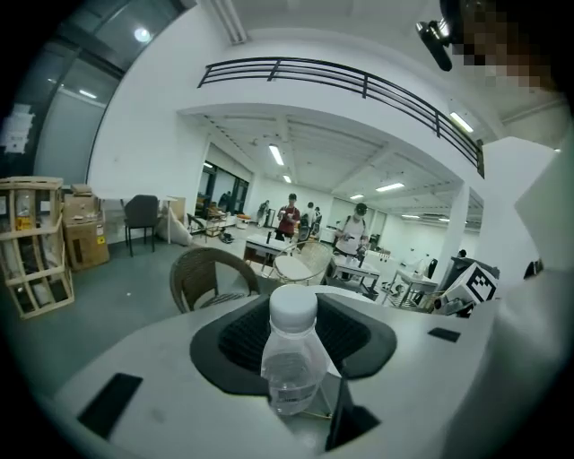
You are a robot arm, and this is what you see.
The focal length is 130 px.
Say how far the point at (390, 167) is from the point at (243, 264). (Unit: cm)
353.4
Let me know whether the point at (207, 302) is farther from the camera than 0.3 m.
Yes
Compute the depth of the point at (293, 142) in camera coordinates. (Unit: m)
2.865
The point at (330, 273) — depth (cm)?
200.4
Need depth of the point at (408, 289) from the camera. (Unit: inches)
64.7
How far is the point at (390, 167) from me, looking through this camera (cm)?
254.3
